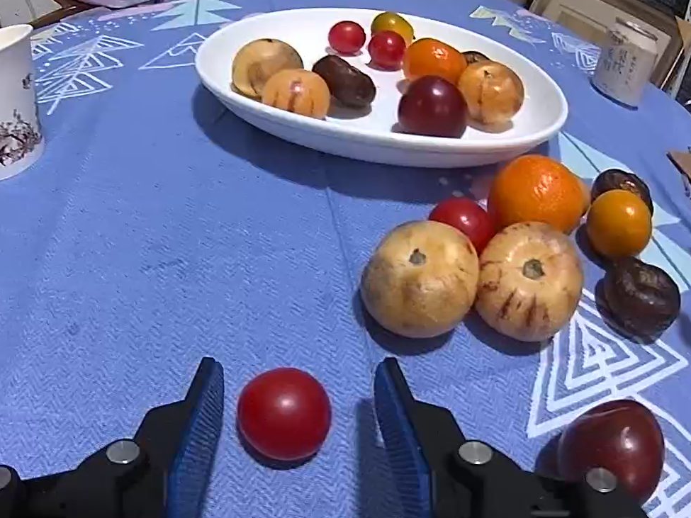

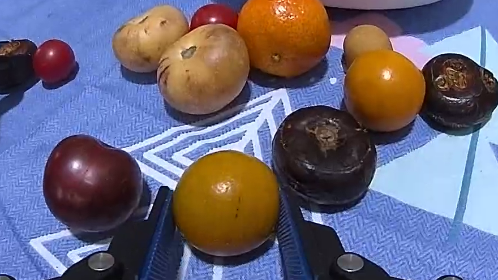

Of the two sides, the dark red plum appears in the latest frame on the left.
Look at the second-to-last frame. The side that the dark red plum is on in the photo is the right.
